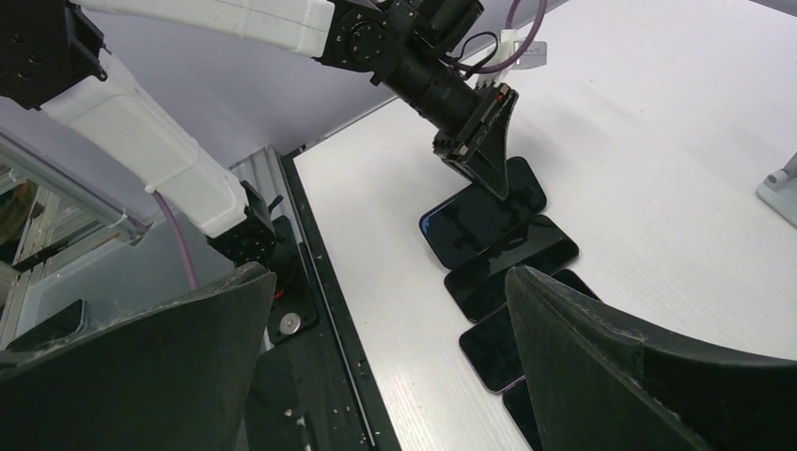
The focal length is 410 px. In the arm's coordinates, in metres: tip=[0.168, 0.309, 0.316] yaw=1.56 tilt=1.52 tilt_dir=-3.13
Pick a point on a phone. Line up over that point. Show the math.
Phone: at (474, 218)
Where the gripper would land: (499, 426)
Error right in the picture ≈ 0.003 m
Error up in the picture ≈ 0.233 m
Picture right, in the arm's axes = (cos(yaw), sin(yaw)) = (cos(1.56), sin(1.56)) = (0.011, 1.000)
Picture up, in the arm's axes = (-sin(yaw), cos(yaw)) = (-1.000, 0.011)
Move = error right × picture right + error up × picture up = 0.003 × (0.011, 1.000) + 0.233 × (-1.000, 0.011) = (-0.233, 0.006) m
Target = tip + move = (0.168, 0.309) + (-0.233, 0.006) = (-0.065, 0.315) m
Distance to move = √((-0.233)² + 0.006²) = 0.233 m
Lined up to begin with (within 0.02 m)? 0.233 ≥ 0.02, so no
